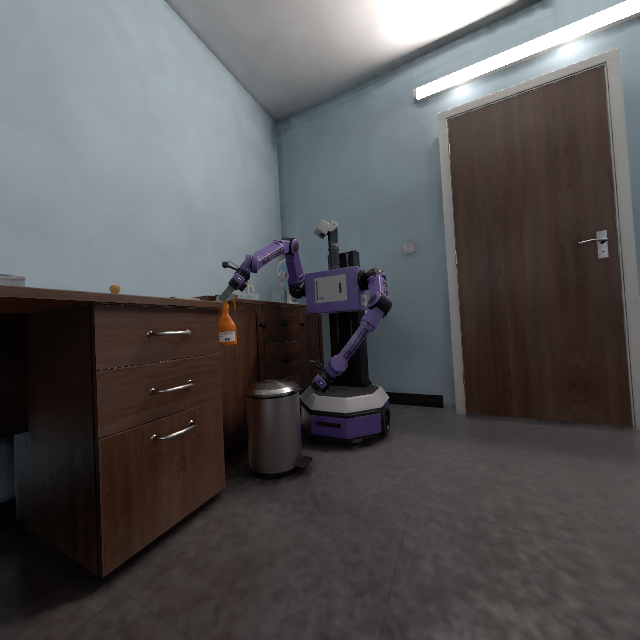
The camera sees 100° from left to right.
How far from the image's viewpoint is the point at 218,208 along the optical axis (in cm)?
186.7

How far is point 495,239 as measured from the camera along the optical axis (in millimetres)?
1706

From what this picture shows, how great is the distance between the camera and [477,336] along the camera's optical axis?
5.745 feet

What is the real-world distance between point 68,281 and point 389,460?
1.587 metres

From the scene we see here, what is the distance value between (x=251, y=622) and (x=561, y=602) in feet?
2.234

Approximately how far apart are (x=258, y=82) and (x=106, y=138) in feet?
4.759

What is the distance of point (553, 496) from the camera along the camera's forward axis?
3.067ft

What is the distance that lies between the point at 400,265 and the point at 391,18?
1576 mm

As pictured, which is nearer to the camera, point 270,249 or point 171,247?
point 270,249

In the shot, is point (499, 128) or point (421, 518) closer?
point (421, 518)

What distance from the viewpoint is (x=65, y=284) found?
1101 mm

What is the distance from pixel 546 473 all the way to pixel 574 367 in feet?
2.626

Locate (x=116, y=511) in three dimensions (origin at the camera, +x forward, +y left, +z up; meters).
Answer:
(0.707, 0.537, -0.505)

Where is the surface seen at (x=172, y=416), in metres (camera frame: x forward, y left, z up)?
(0.861, 0.473, -0.310)

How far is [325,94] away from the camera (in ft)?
7.488

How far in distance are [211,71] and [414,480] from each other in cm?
276.2

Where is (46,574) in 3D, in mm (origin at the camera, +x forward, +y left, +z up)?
(729, 743, -691)

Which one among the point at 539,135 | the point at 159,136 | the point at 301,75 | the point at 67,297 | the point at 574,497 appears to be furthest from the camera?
the point at 301,75

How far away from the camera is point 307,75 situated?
2.101m

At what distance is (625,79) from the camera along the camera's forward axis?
151.7 cm

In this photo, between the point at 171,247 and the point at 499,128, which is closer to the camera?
the point at 171,247

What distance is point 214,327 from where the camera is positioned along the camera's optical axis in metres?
1.033

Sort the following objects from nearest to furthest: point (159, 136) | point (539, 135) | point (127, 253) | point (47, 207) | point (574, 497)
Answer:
1. point (574, 497)
2. point (47, 207)
3. point (127, 253)
4. point (159, 136)
5. point (539, 135)
